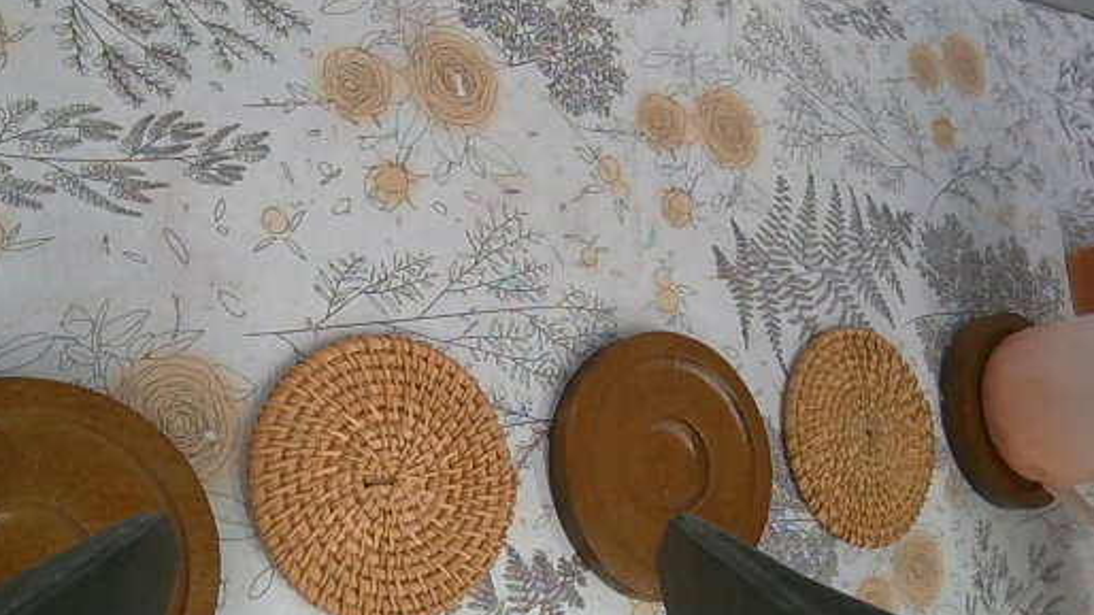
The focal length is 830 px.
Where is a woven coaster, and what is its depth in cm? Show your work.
Position in the image: (379, 454)
Edge pixels: (327, 347), (434, 614)
Apparent size = sqrt((434 - 327)**2 + (614 - 347)**2) = 288 px
Physical size ~ 9.8 cm
Depth = focal length * physical size / apparent size = 830 * 9.8 / 288 = 28.2 cm
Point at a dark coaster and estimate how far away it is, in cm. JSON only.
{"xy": [658, 439], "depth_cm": 33.7}
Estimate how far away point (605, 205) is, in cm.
34.7
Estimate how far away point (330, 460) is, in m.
0.27
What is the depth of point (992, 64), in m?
0.50
